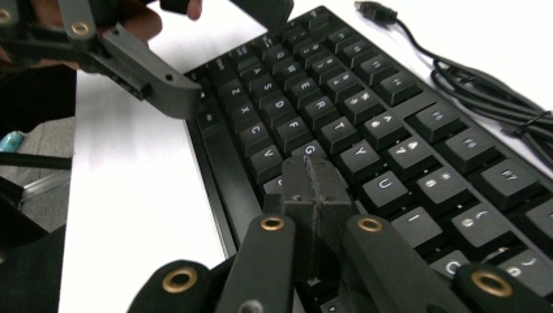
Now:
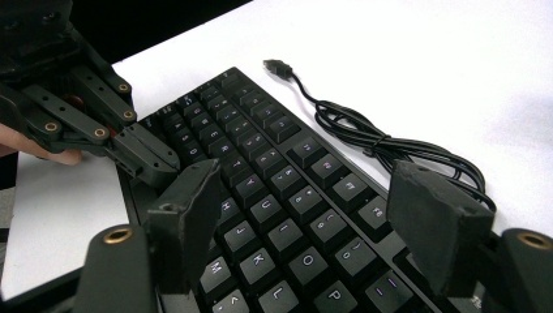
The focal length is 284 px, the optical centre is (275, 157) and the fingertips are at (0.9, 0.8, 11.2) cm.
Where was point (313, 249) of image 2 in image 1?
[458, 252]
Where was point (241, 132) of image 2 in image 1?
[341, 86]
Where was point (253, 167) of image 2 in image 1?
[361, 133]
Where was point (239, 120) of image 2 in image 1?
[337, 71]
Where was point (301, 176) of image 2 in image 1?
[430, 153]
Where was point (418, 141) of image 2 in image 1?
out of view
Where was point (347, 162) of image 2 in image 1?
[499, 142]
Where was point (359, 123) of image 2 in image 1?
[501, 90]
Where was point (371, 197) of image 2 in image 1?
[536, 197]
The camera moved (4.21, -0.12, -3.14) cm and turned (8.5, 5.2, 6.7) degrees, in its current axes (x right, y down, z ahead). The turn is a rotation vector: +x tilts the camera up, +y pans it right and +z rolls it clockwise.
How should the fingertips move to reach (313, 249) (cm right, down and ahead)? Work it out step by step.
Match in image 1: (458, 252)
Lens distortion: small
Corrected for the turn = (458, 252) rotated by (-8.5, -5.2, -6.7) degrees = (444, 273)
Parallax in x = 444 - 313 = 131 px
Pixels from centre = 444 - 275 = 169 px
Depth = (focal length · move right - pixels from centre · move ahead) / parallax = (284 · 4.21 - 169 · (-3.14)) / 131 = (1195.64 - (-530.66)) / 131 = 1726.3 / 131 = 13.2 cm
Right of the camera = (x - centre x) · depth / focal length = (313 - 275) · 13.2 / 284 = 1.8 cm
Down from the camera = (y - centre y) · depth / focal length = (249 - 157) · 13.2 / 284 = 4.3 cm
From the fingertips = (right, down, depth) - fingertips = (1.8, 4.3, 13.2) - (0.9, 0.8, 11.2) = (0.9, 3.5, 2.0) cm
Between the fingers? no
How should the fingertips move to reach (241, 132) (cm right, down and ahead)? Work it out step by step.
Match in image 1: (341, 86)
Lens distortion: small
Corrected for the turn = (341, 86) rotated by (-8.5, -5.2, -6.7) degrees = (307, 125)
Parallax in x = 307 - 241 = 66 px
Pixels from centre = 307 - 275 = 32 px
Depth = (focal length · move right - pixels from centre · move ahead) / parallax = (284 · 4.21 - 32 · (-3.14)) / 66 = (1195.64 - (-100.48)) / 66 = 1296.12 / 66 = 19.6 cm
Right of the camera = (x - centre x) · depth / focal length = (241 - 275) · 19.6 / 284 = -2.3 cm
Down from the camera = (y - centre y) · depth / focal length = (132 - 157) · 19.6 / 284 = -1.7 cm
From the fingertips = (right, down, depth) - fingertips = (-2.3, -1.7, 19.6) - (0.9, 0.8, 11.2) = (-3.2, -2.5, 8.4) cm
Between the fingers? no
